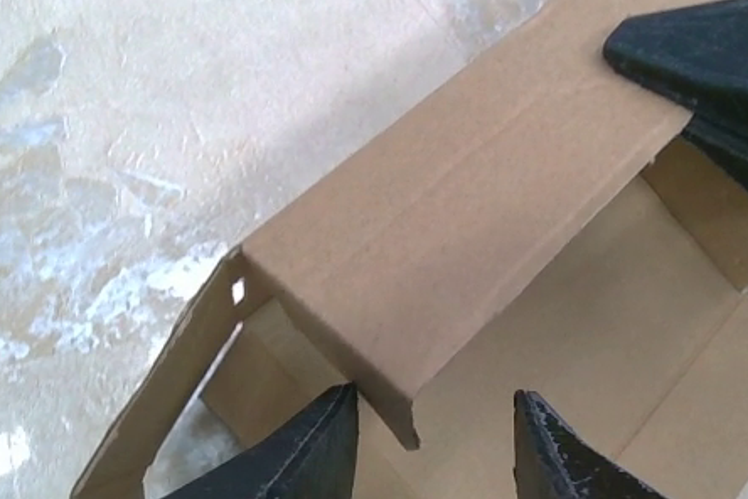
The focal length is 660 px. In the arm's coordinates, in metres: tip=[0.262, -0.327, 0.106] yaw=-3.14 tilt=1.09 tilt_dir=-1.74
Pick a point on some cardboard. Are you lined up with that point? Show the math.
Cardboard: at (487, 255)
Going straight down, the gripper lands at: (362, 419)
Gap right in the image ~ 0.003 m
Gap up in the image ~ 0.028 m
Image right, in the arm's axes = (cos(yaw), sin(yaw)) = (cos(-3.14), sin(-3.14)) = (-1.000, -0.002)
Image up, in the arm's axes = (-sin(yaw), cos(yaw)) = (0.002, -1.000)
Move = gap right * image right + gap up * image up = 0.003 * (-1.000, -0.002) + 0.028 * (0.002, -1.000) = (-0.003, -0.028) m
New position = tip + move = (0.262, -0.327) + (-0.003, -0.028) = (0.259, -0.355) m
Distance to move = sqrt((-0.003)**2 + (-0.028)**2) = 0.028 m
Lined up (within 0.02 m)? 0.028 >= 0.02, so no
